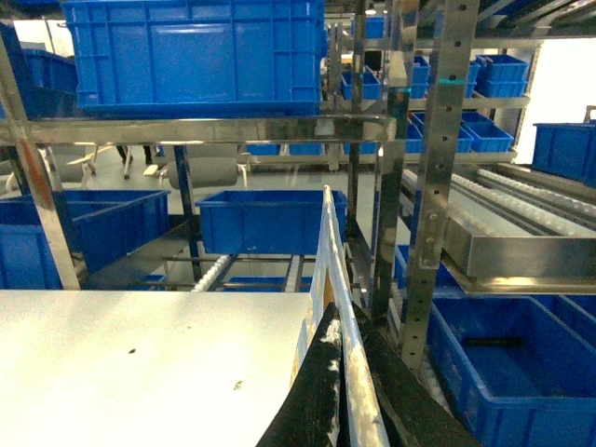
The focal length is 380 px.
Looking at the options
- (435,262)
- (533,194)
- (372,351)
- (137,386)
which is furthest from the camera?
(533,194)

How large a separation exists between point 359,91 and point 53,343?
89.3 cm

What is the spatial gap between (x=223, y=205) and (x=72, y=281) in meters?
0.46

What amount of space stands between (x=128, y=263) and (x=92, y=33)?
1.900ft

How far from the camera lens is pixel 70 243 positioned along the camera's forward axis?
0.74m

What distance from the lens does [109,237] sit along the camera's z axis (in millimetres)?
1020

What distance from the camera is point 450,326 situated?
3.938 feet

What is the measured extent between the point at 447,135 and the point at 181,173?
961 millimetres

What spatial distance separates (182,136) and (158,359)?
36.1 centimetres

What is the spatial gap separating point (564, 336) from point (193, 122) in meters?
1.07

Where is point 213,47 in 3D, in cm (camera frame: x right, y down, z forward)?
(-14.5, -28.5, 57.3)

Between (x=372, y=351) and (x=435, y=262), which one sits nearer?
(x=372, y=351)

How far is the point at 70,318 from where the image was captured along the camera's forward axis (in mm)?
702

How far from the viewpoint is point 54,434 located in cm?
47.8

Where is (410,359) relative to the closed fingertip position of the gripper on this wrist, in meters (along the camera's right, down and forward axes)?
(0.214, 0.255, 0.723)

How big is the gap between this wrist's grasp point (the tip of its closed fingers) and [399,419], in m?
0.04

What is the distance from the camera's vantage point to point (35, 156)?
650mm

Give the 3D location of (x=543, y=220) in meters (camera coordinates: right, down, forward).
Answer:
(0.496, -0.028, 0.791)

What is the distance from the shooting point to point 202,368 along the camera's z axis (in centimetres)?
57.8

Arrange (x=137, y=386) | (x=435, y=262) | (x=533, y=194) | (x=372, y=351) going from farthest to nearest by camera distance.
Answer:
1. (x=533, y=194)
2. (x=435, y=262)
3. (x=137, y=386)
4. (x=372, y=351)

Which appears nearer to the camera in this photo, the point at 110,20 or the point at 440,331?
the point at 110,20

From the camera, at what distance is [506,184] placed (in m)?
1.15

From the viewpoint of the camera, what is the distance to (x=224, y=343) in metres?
0.63

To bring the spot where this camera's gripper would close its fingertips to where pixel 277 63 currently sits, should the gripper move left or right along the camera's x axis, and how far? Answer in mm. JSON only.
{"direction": "left", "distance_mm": 57}

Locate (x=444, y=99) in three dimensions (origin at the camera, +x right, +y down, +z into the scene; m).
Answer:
(0.225, -0.223, 0.621)

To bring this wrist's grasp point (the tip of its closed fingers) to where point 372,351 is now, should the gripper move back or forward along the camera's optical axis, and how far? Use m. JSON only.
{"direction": "back", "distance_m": 0.025}

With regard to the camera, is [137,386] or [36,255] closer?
[137,386]
